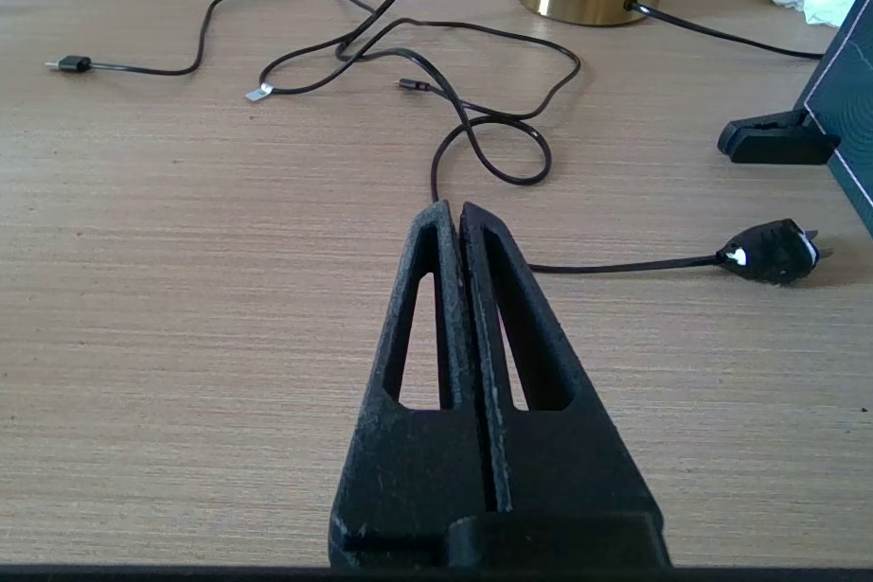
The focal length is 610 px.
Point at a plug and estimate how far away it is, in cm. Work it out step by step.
Position in the image: (770, 254)
Edge pixels: (728, 269), (812, 241)
Span in pixels = √((812 − 728)² + (269 − 241)²) = 89 px
True span ≈ 4.2 cm
Distance = focal length × true span / span in pixels = 610 × 4.2 / 89 = 28.8 cm
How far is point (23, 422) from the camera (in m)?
0.25
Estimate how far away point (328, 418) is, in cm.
25.3
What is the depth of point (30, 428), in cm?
24.8
